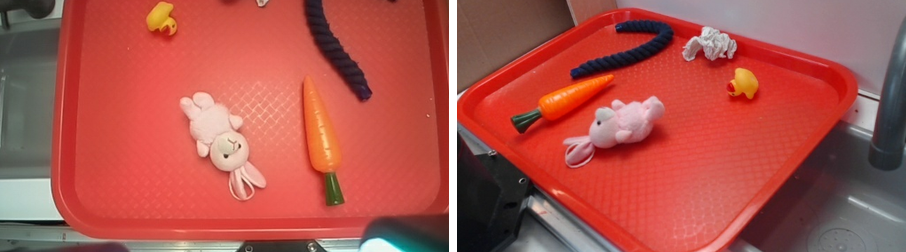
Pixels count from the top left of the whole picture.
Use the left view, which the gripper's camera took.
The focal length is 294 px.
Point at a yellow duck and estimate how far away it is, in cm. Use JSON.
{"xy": [161, 19], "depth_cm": 28.2}
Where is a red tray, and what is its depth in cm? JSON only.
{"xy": [119, 171], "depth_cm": 28.6}
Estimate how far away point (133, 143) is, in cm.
28.8
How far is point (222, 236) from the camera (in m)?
0.272
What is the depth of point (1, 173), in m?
0.289
